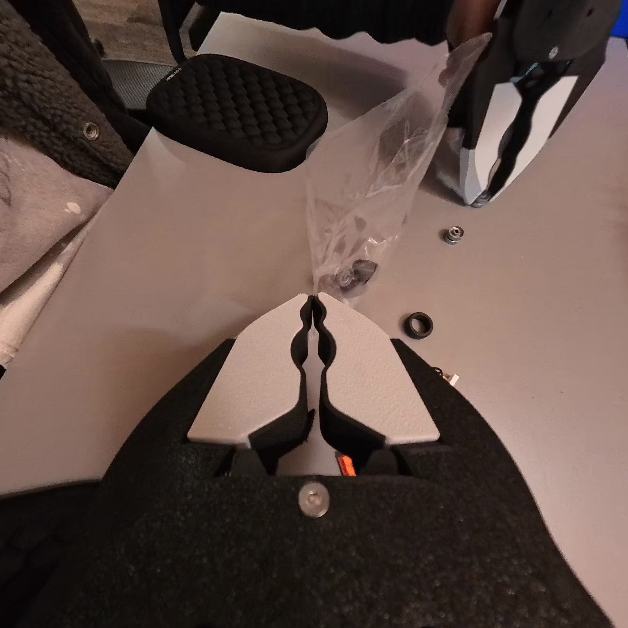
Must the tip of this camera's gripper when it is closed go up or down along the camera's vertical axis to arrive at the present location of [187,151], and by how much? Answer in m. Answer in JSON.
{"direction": "up", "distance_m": 0.158}

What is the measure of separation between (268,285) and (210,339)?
0.06m

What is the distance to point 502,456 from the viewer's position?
6.0 centimetres

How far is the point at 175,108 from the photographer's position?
0.27m

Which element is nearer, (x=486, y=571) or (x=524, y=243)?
(x=486, y=571)

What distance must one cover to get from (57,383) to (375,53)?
49.2 cm

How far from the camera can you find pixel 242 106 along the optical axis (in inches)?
10.63

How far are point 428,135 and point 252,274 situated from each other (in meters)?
0.23

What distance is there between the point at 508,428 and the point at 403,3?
357mm

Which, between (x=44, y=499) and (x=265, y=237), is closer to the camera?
(x=44, y=499)

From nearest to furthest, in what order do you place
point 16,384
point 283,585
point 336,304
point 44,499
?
point 283,585
point 336,304
point 44,499
point 16,384

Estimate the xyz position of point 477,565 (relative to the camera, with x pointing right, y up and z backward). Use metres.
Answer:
(0.026, -0.040, -0.042)

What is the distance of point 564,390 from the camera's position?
20.1 cm

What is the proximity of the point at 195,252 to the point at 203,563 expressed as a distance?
22.8 centimetres

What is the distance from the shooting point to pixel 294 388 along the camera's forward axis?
7.7 centimetres

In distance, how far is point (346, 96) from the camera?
12.19 inches

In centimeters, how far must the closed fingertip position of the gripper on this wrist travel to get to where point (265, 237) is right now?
12.1

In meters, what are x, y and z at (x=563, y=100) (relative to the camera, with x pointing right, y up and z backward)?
(0.188, 0.161, -0.199)

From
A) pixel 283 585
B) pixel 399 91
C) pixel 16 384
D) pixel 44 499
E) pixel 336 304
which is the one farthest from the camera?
pixel 399 91

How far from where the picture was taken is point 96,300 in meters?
0.21

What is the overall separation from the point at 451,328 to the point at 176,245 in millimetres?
245

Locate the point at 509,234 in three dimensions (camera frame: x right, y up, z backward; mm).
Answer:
(185, 75, -250)

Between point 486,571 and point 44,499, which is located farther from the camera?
point 44,499

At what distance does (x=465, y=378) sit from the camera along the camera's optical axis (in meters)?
0.20

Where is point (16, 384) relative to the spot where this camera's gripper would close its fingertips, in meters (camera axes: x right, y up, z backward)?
(-0.212, -0.059, -0.044)

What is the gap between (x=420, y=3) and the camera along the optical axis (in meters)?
0.22

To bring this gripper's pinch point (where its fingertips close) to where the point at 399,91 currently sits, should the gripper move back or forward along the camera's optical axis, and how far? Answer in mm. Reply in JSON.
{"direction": "forward", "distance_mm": 171}
